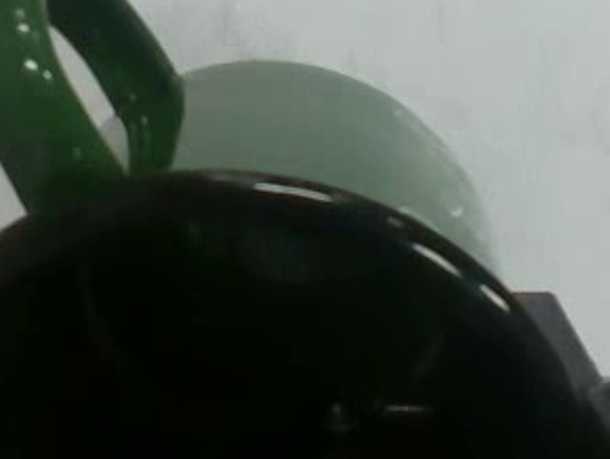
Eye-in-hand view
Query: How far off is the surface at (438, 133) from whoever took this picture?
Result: 33.0 cm
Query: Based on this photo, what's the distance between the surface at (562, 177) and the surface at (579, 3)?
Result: 4.6 cm
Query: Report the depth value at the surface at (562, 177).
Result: 32.7 cm
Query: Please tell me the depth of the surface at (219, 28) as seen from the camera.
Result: 33.7 cm
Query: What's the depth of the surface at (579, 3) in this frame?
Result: 33.0 cm
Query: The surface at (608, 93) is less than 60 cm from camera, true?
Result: Yes
